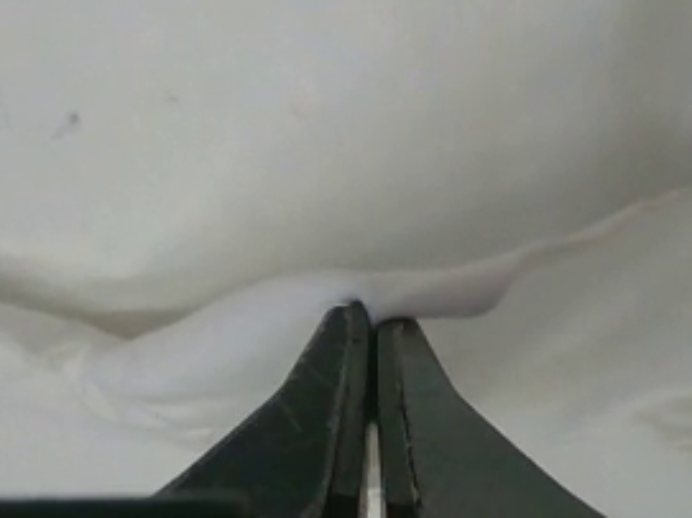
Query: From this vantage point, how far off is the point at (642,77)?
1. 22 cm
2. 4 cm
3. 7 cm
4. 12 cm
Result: 1. 22 cm
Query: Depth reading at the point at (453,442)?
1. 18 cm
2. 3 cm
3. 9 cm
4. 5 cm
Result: 3. 9 cm
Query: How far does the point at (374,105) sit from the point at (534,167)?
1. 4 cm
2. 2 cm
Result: 1. 4 cm
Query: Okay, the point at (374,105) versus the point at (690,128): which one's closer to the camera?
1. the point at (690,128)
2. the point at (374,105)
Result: 1. the point at (690,128)
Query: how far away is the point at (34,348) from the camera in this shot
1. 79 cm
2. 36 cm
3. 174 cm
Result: 2. 36 cm
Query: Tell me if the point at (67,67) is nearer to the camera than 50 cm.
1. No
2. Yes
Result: 2. Yes
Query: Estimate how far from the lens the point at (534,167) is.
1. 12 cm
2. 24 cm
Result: 2. 24 cm
